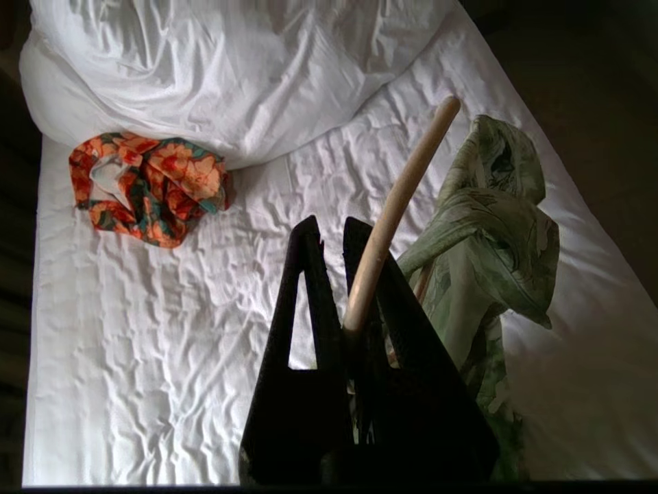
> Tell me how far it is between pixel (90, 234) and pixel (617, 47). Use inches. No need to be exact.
69 in
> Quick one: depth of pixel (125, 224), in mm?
980 mm
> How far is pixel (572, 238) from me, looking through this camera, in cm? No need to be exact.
75 cm
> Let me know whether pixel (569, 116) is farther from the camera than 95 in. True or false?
false
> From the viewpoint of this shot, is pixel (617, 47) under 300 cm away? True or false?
true
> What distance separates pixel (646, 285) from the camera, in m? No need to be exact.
1.24 m
